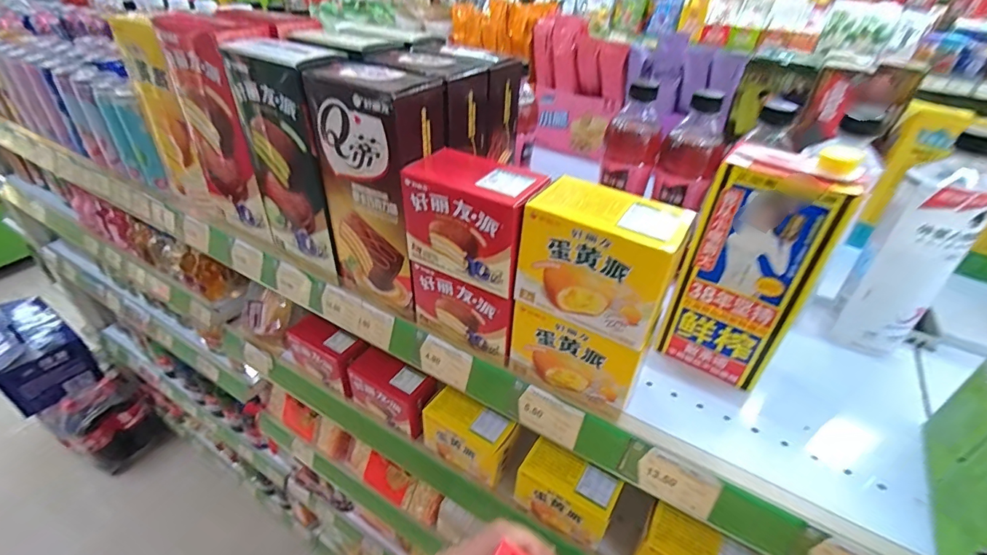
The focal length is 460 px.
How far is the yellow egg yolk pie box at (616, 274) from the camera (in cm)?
34.6
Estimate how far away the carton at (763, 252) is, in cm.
38.7
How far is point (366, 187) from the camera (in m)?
0.410
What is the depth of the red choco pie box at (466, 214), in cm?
38.8
